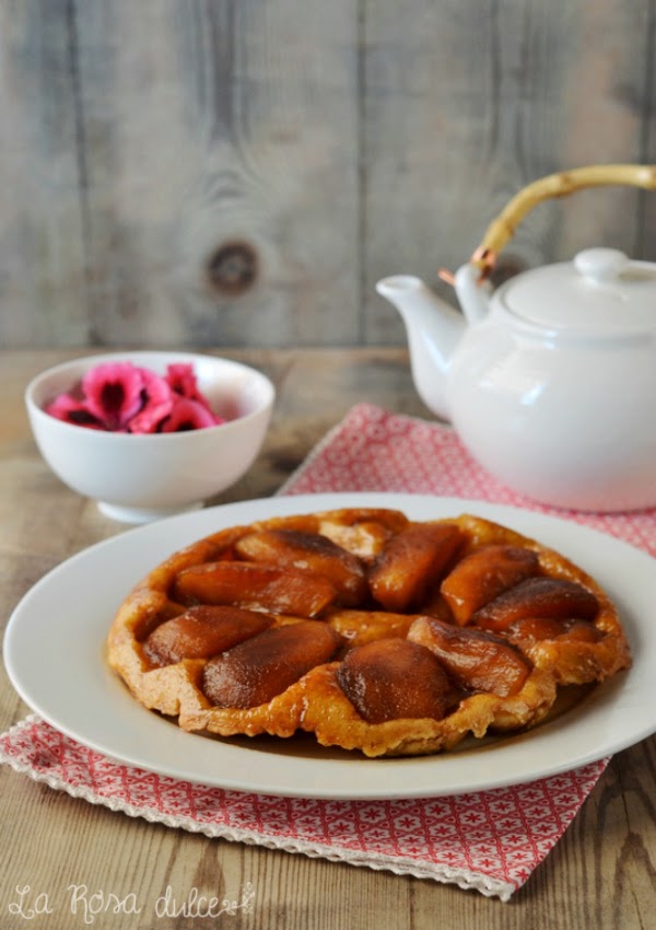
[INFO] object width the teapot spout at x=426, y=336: 32 mm
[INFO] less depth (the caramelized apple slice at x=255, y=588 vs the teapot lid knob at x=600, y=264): The caramelized apple slice
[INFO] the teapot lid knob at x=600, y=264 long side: 28 mm
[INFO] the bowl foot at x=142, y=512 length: 52 mm
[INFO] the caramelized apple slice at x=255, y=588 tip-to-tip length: 71 mm
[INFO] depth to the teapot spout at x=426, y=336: 1034 mm
